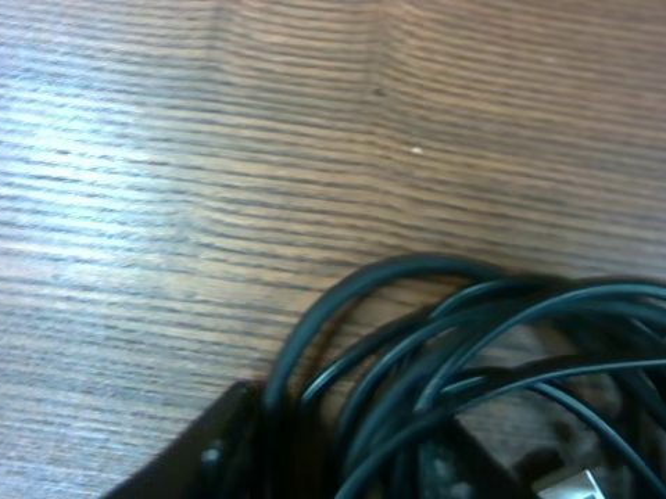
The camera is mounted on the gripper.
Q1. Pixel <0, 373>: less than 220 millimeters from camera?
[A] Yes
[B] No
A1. A

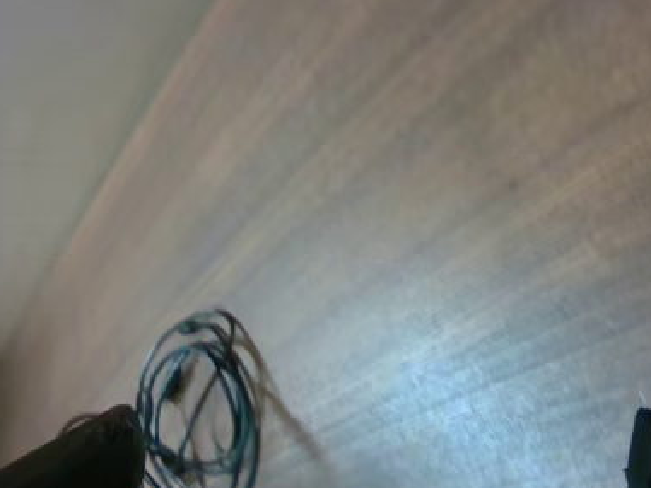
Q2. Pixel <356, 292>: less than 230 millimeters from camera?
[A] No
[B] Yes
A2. A

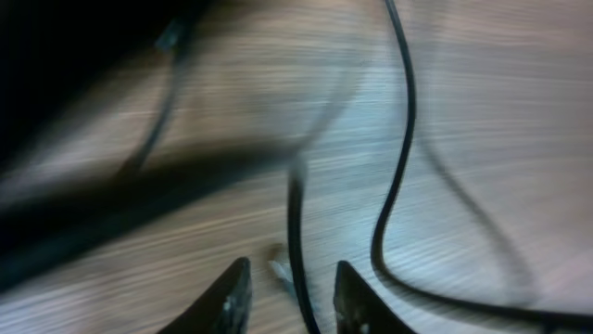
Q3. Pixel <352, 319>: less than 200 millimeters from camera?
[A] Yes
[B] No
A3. A

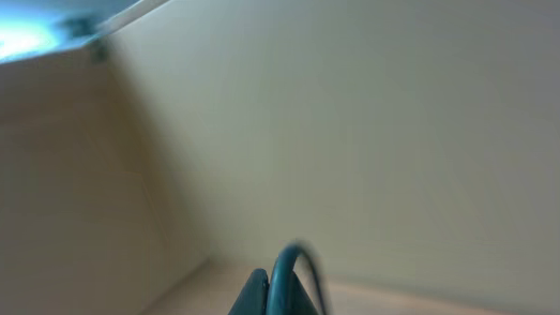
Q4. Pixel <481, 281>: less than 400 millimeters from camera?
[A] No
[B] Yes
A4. A

